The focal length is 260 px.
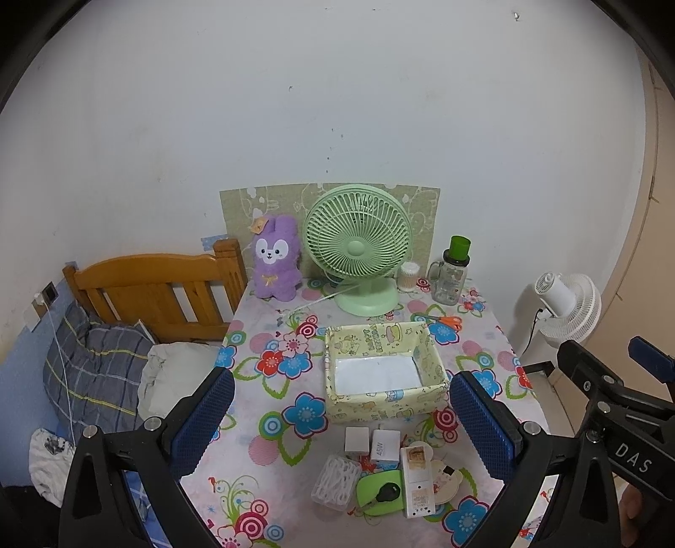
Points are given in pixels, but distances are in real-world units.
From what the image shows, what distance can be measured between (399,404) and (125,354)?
0.93 meters

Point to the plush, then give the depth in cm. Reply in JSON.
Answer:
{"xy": [276, 257], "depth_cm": 63.9}

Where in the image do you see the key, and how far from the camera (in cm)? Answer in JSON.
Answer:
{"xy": [386, 491], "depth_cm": 30.9}

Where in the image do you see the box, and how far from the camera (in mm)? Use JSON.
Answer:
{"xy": [384, 371], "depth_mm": 499}

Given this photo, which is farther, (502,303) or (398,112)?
(502,303)

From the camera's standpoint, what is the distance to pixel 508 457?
5.7cm

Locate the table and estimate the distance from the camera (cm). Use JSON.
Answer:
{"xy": [262, 421], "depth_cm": 41.9}

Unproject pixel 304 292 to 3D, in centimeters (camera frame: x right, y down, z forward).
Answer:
(-10.3, -0.7, 72.7)

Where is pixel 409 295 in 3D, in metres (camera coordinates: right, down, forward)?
(0.192, 0.002, 0.712)

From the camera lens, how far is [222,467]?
1.110 feet

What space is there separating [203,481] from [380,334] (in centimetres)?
43.1

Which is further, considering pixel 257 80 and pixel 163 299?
pixel 163 299

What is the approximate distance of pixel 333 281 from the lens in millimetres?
698

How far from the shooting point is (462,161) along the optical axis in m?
0.57

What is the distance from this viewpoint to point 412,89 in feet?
1.51

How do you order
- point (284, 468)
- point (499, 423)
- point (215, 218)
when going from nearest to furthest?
point (499, 423) → point (284, 468) → point (215, 218)

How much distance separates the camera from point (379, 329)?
0.49m

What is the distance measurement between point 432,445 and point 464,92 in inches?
31.20

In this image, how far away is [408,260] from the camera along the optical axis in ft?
2.48

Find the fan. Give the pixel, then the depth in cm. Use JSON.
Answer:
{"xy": [359, 249], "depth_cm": 48.6}

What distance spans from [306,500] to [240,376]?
0.945 ft

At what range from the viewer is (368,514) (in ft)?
0.93
